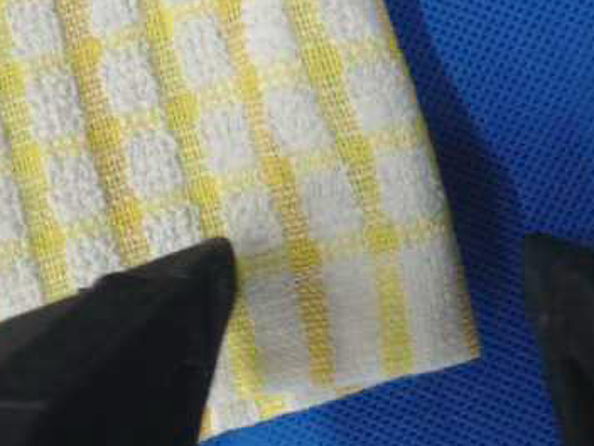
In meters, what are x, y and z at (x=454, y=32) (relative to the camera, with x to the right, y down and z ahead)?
(0.024, -0.029, 0.167)

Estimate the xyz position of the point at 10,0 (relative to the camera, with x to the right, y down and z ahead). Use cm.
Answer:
(-4.3, -3.4, 17.1)

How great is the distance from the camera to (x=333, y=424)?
17.3 centimetres

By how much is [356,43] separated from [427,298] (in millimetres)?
39

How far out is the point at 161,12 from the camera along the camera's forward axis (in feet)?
0.55

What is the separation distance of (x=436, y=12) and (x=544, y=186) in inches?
1.24

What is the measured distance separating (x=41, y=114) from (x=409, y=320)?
64 mm

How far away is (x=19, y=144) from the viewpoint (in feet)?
0.56

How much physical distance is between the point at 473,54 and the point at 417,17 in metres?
0.01

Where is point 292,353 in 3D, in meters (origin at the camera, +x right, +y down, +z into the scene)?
(-0.001, 0.020, 0.164)

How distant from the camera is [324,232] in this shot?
0.532ft

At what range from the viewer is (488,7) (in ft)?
0.54

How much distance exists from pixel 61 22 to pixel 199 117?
2.6 cm

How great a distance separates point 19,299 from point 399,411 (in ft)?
0.20

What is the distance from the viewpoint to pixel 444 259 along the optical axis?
0.16 meters

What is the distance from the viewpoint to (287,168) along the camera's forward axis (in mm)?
163

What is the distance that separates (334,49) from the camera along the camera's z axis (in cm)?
16.2

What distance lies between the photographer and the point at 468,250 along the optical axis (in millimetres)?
168
